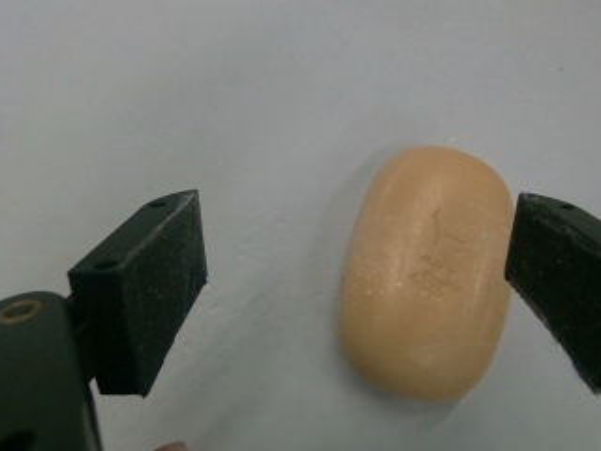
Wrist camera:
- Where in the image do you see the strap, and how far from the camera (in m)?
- There isn't a strap in this view.
